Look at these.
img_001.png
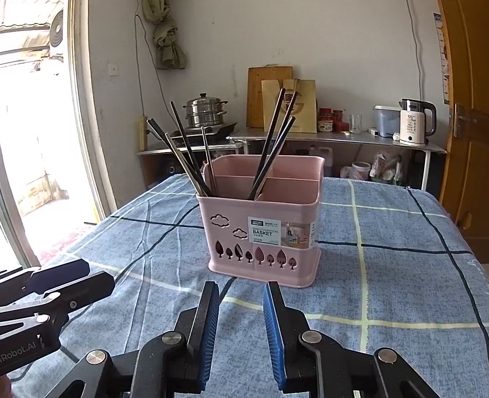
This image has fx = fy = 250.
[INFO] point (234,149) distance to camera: 1.369 metres.
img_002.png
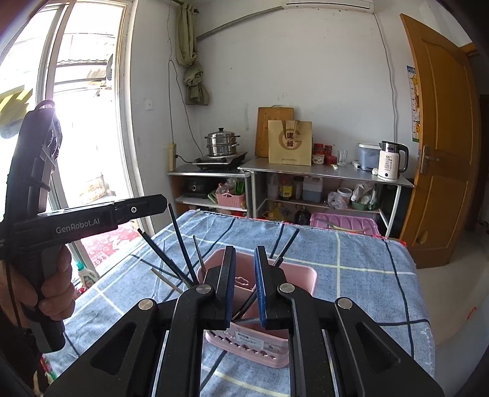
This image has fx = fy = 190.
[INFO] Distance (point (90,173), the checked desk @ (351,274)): 4.297 metres.
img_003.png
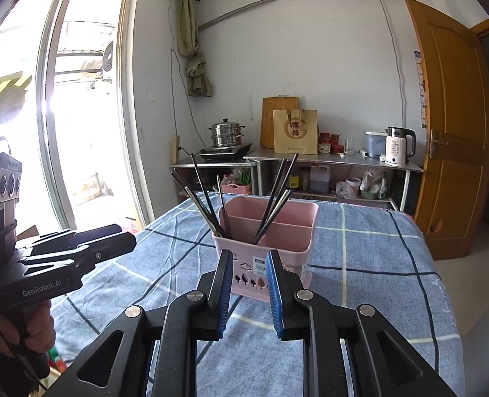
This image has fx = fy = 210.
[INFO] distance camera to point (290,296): 0.080 metres.
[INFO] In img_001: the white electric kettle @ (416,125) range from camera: 1.001 metres.
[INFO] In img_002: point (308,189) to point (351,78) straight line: 1.030 metres.
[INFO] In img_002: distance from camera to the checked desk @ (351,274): 0.361 metres.
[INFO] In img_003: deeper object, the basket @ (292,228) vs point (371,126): Point (371,126).
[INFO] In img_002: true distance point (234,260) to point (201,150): 1.837 metres.
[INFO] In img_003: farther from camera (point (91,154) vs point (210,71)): Point (91,154).
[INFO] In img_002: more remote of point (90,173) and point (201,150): Point (90,173).
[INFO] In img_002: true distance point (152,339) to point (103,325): 0.383 metres.
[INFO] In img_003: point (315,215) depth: 0.277 metres.
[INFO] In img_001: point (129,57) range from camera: 1.358 metres.
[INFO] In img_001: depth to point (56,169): 2.907 metres.
